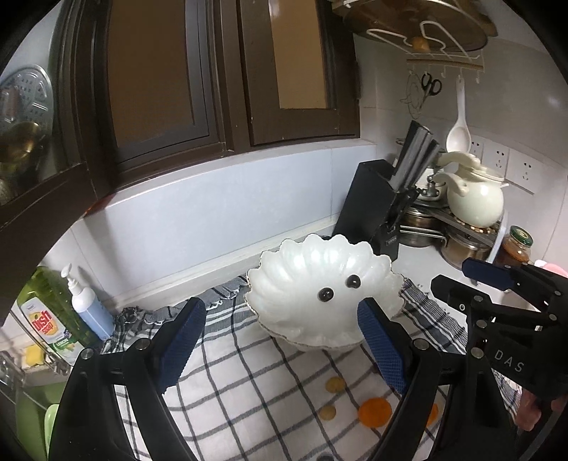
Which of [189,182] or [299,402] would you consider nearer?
[299,402]

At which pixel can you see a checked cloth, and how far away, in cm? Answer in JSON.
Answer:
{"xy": [249, 383], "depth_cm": 28.3}

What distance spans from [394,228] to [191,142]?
1.698ft

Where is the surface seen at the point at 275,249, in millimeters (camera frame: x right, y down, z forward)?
(-14, 19, 516)

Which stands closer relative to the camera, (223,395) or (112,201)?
(223,395)

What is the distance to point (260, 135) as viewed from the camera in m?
0.454

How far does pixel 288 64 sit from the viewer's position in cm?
40.7

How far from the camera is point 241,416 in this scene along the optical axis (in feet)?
0.774

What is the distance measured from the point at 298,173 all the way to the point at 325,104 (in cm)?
24.9

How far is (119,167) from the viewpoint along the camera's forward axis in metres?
0.383

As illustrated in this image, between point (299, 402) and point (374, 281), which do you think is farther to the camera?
point (374, 281)

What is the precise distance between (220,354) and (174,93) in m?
0.564

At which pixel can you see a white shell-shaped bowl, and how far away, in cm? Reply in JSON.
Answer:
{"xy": [312, 262], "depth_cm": 48.3}

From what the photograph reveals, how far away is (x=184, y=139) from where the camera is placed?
44.3 cm

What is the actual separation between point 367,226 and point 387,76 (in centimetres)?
46.5

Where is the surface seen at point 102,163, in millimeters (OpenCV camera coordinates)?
(-337, -146, 287)

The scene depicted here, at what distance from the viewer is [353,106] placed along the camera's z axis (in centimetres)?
53.8

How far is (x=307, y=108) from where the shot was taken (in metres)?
0.486

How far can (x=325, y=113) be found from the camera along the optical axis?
509mm

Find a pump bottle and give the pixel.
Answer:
(89, 309)
